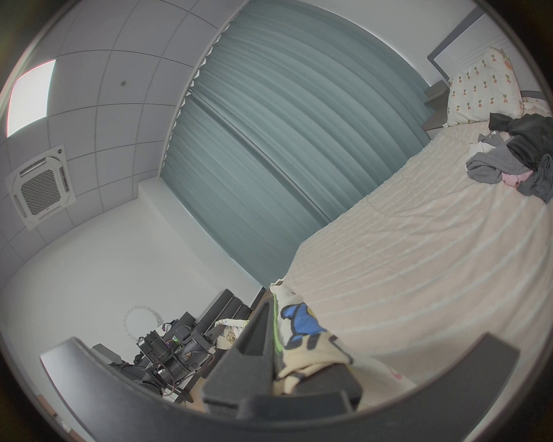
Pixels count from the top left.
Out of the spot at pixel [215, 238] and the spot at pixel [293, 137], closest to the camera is the spot at pixel [293, 137].
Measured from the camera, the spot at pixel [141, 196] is 2.11 m away.
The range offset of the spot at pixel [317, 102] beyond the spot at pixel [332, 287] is 0.50 m.
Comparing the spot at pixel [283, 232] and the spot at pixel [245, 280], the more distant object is the spot at pixel [245, 280].
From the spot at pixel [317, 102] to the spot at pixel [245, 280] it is 2.56 m.
